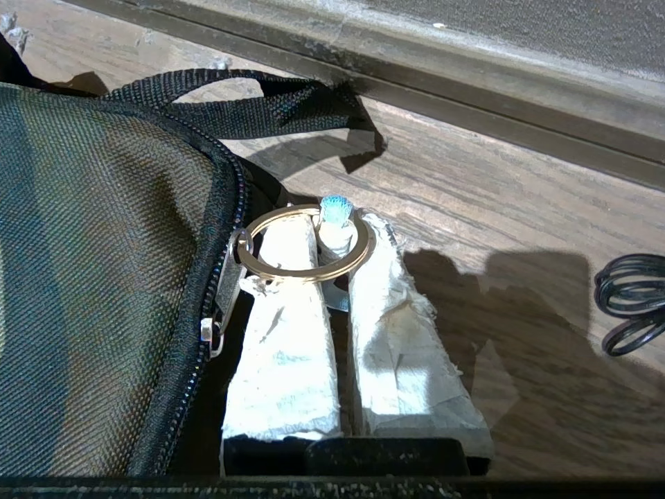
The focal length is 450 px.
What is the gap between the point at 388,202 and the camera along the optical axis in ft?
0.92

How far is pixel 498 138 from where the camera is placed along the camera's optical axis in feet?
0.88

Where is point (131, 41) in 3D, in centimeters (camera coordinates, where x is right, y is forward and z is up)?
(-15.2, 32.6, 15.8)

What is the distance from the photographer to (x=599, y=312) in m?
0.26

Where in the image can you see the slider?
(224, 304)

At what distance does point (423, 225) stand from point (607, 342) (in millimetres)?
115

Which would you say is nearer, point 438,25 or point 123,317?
point 123,317

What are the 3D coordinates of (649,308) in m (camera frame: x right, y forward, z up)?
(0.166, 0.249, -0.031)

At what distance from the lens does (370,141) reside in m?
0.28

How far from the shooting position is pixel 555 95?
20.5 centimetres

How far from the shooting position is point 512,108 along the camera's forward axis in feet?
0.74

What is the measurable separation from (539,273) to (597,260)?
0.097 feet

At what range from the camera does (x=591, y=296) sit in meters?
0.26

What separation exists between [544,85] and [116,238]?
0.614 feet

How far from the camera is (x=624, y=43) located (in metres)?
0.17

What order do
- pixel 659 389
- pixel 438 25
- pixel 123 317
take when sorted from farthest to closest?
1. pixel 659 389
2. pixel 438 25
3. pixel 123 317

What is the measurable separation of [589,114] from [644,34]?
0.139 feet
